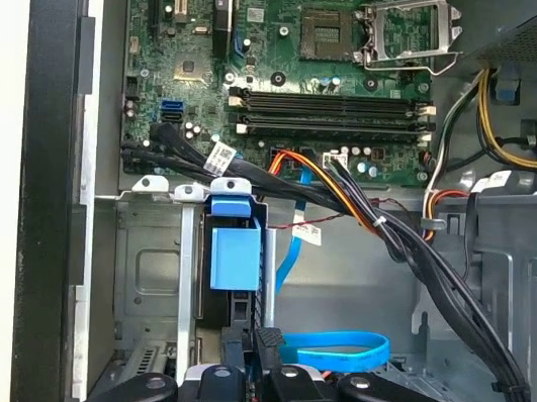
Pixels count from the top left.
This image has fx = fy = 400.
The processor chip at (325, 40) is roughly 40 millimeters across.
Along the camera's viewing axis, the processor chip at (325, 40) is 320 millimeters out.
